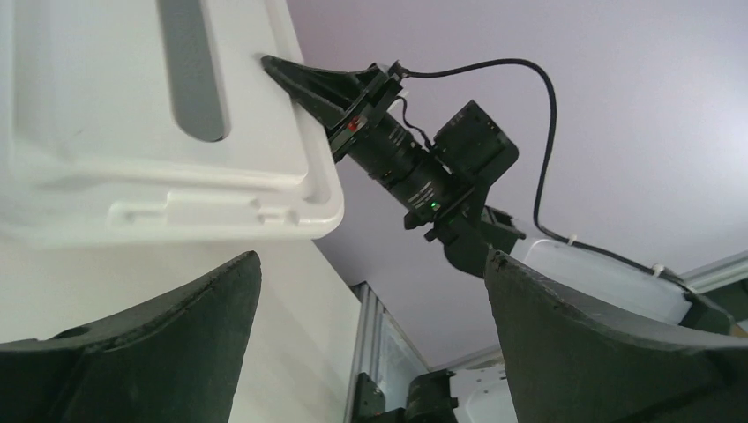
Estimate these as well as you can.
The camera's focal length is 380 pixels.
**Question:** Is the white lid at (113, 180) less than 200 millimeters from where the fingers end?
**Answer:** Yep

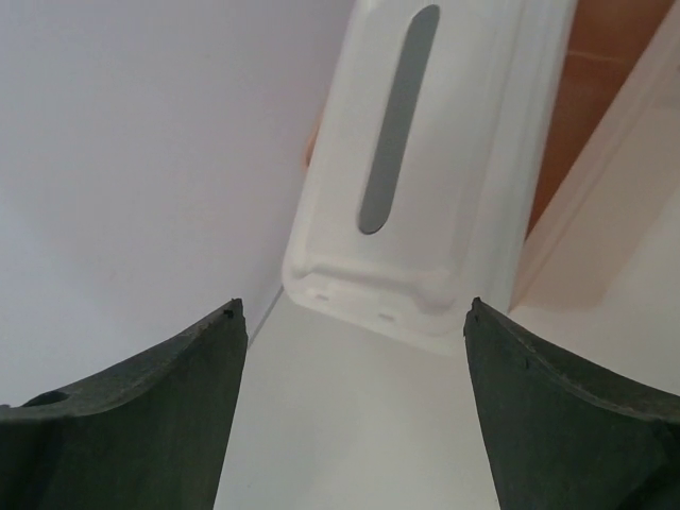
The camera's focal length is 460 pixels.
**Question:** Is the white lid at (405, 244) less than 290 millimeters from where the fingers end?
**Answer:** Yep

